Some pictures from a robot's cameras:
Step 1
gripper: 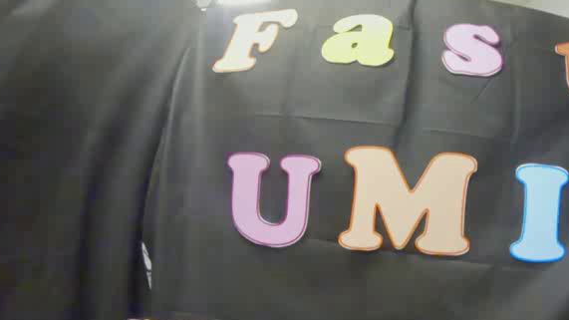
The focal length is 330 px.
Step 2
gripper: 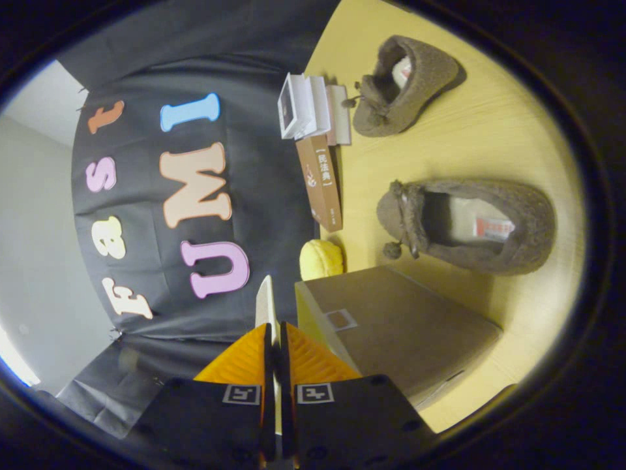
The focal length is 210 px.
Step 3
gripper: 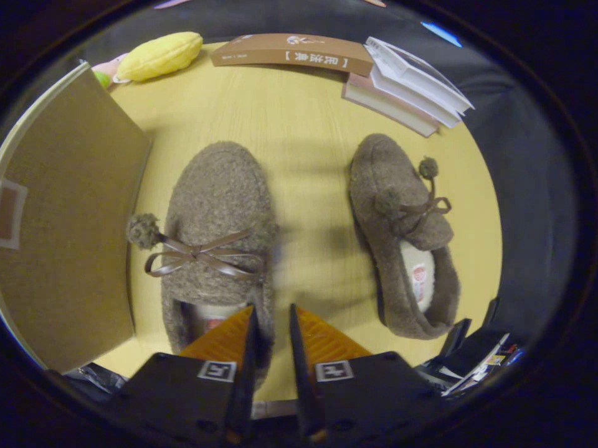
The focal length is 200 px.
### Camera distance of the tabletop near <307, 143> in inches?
8.9 inches.

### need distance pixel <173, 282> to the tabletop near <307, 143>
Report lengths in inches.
8.4 inches.

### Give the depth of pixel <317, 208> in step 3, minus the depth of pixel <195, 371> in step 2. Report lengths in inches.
-17.9 inches.

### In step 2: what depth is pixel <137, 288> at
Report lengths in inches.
31.7 inches.

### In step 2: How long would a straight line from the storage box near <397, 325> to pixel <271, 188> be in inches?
31.6 inches.

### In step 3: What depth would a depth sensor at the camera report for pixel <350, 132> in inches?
9.5 inches.

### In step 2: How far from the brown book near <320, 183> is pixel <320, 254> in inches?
8.2 inches.

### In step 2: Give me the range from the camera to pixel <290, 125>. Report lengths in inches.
19.8 inches.

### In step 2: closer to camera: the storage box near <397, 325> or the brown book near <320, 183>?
The storage box.

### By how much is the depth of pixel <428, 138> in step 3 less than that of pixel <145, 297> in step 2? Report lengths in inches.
21.6 inches.

